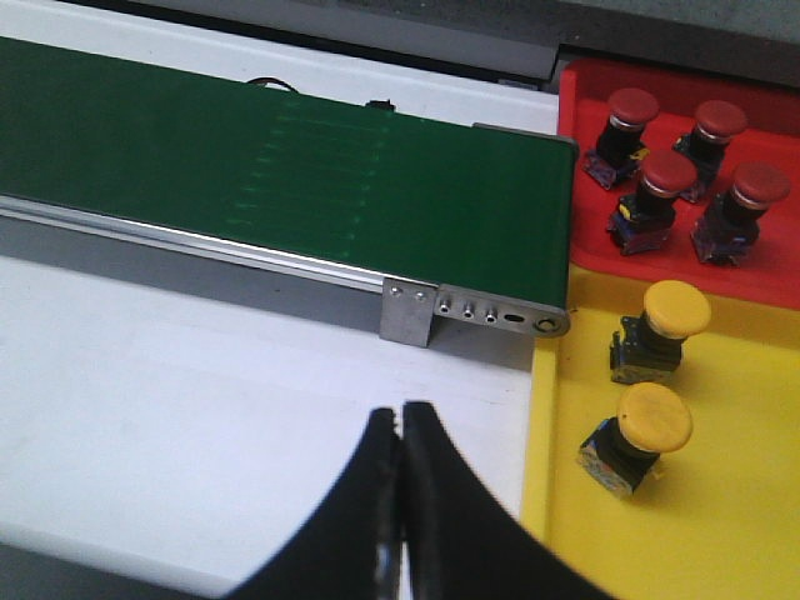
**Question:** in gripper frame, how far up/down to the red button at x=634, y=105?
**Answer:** 3.4 cm up

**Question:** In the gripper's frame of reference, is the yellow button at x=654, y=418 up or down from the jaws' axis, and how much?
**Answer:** 10.4 cm down

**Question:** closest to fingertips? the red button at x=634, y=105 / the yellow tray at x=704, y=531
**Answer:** The yellow tray

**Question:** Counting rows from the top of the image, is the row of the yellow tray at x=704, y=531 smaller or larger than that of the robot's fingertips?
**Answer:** Larger

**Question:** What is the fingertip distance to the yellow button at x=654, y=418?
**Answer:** About 24.2 cm

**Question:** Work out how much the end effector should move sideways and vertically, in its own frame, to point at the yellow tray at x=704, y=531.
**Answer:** 17.4 cm right, then 18.9 cm down

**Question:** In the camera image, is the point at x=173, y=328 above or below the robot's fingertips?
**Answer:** Above

